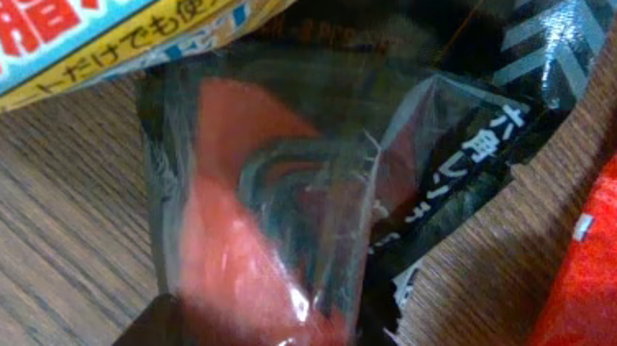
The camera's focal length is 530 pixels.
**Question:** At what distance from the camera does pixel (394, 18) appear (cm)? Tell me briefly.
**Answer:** Depth: 9.7 cm.

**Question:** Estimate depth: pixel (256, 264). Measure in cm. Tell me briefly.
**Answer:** Roughly 7.6 cm from the viewpoint.

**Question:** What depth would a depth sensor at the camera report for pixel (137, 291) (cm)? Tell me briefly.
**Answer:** About 11.3 cm from the camera.

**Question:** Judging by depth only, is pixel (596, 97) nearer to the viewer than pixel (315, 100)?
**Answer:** no

